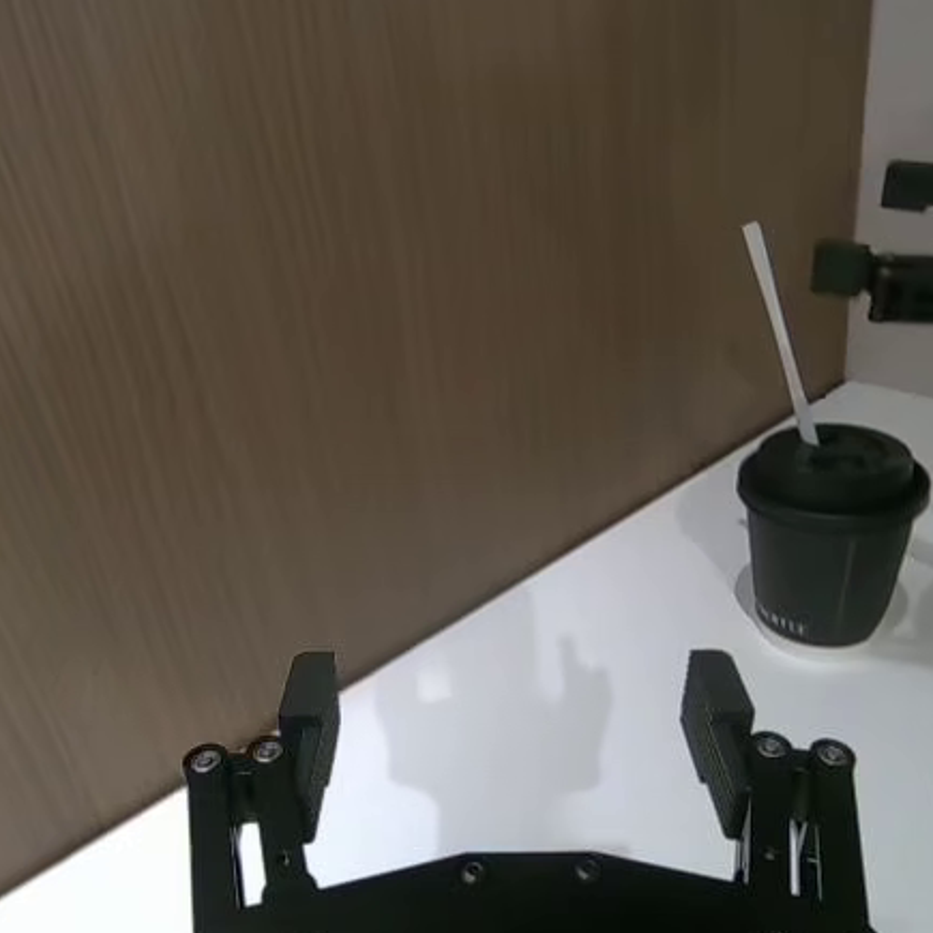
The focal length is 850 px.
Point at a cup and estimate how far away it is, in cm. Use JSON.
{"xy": [837, 502], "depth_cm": 38.4}
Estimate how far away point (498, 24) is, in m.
0.40
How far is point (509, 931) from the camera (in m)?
0.12
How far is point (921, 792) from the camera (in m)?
0.36
